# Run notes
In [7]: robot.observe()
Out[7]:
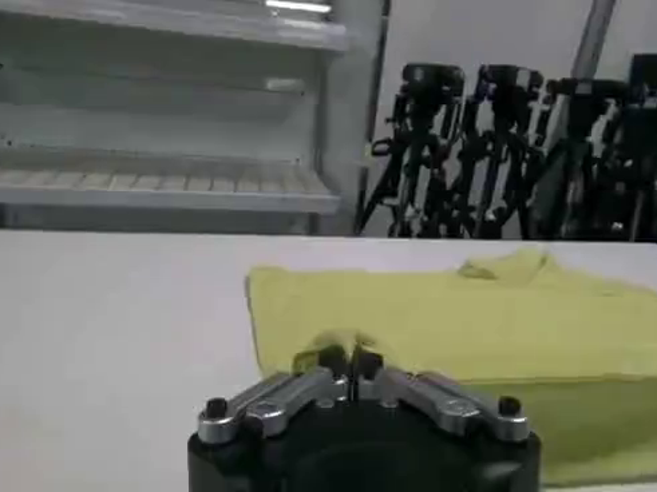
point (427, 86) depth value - 44.8 in
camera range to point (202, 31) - 35.6 in
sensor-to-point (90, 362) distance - 12.5 in
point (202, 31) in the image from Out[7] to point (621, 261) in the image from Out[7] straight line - 34.4 in
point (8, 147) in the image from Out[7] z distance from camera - 46.6 in
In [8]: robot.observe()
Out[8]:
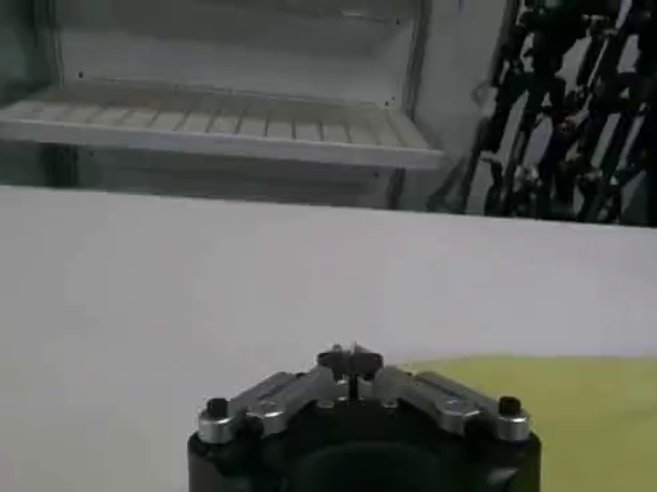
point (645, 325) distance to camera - 13.7 in
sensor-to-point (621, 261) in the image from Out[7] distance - 26.4 in
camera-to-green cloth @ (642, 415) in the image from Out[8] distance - 10.3 in
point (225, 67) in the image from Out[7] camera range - 49.3 in
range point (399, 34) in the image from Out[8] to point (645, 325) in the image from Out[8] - 39.3 in
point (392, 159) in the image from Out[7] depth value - 52.2 in
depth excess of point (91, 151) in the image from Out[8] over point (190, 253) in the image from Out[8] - 31.8 in
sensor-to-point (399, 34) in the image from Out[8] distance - 44.8 in
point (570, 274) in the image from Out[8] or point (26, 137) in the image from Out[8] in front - point (570, 274) in the image from Out[8]
